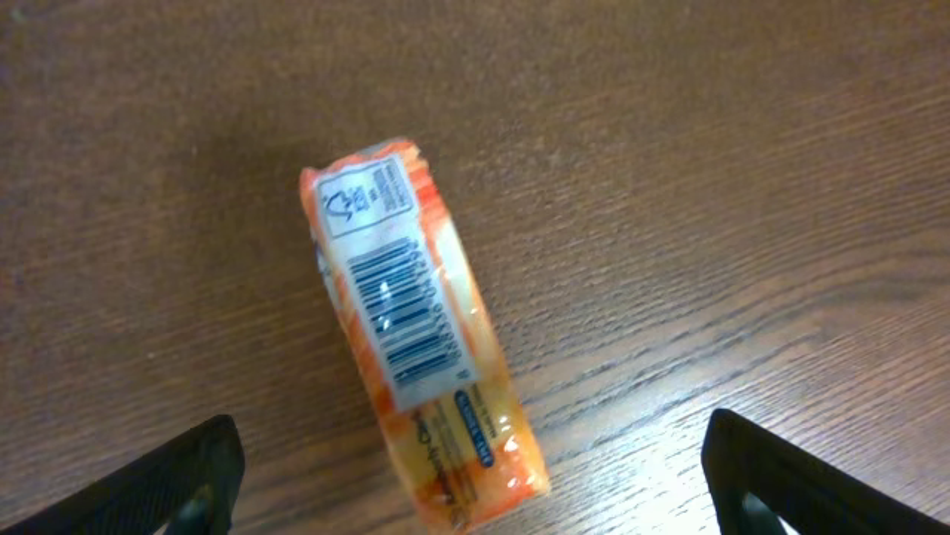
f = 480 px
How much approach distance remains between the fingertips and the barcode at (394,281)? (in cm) Projected onto the approach axis, the distance from the fingertips to the barcode at (394,281) comes to 0.6 cm.
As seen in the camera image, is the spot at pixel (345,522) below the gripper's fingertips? Yes.
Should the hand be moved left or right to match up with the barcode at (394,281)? With the gripper as reference, the barcode at (394,281) sits to the left.
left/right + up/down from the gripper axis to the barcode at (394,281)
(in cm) In the tool frame, pointing the fingers straight at the barcode at (394,281) calls for a shift of 1.4 cm to the left and 3.2 cm up.
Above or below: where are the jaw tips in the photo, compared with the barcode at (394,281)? In the photo, the jaw tips are below the barcode at (394,281).
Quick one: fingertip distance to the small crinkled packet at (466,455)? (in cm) The Euclidean distance from the gripper fingertips to the small crinkled packet at (466,455) is 1.0 cm.
